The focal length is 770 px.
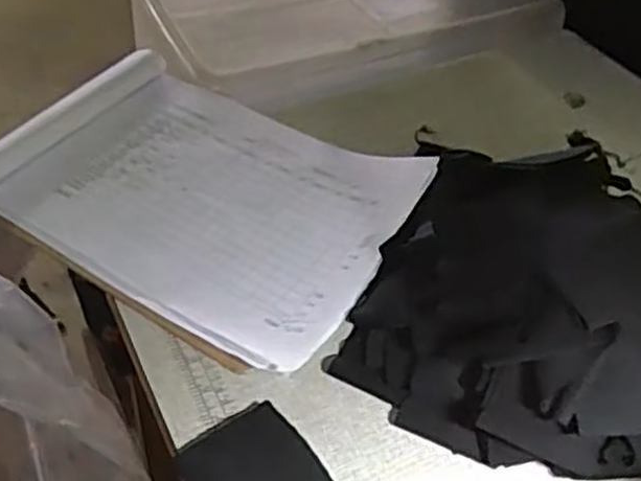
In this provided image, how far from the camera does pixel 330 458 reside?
0.46 m

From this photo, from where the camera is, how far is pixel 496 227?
1.498 feet

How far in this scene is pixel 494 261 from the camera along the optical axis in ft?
1.48

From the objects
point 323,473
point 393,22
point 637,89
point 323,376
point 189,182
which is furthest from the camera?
point 393,22

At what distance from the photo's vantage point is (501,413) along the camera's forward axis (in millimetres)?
444

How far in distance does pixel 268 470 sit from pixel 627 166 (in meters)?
0.28

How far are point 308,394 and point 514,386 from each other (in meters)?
0.13

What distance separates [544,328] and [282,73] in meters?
0.42

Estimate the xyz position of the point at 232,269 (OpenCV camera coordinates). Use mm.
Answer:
(-65, 21, 566)

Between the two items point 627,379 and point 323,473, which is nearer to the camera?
point 627,379

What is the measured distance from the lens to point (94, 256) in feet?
1.89

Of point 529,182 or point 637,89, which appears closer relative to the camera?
point 529,182

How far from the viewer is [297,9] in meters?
0.84

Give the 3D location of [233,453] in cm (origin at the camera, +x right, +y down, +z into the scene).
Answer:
(-5.2, 12.8, 46.1)

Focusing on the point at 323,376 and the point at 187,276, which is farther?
the point at 187,276

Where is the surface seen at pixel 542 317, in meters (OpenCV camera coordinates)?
(0.117, 0.041, 0.409)

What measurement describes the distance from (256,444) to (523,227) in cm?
20.5

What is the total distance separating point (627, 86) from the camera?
28.89 inches

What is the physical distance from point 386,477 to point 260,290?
6.40 inches

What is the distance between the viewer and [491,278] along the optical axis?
0.45 meters

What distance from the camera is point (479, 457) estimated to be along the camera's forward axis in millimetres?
459

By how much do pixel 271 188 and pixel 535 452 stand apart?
0.30 meters

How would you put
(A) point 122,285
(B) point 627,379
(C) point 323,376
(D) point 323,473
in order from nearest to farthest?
(B) point 627,379, (D) point 323,473, (C) point 323,376, (A) point 122,285
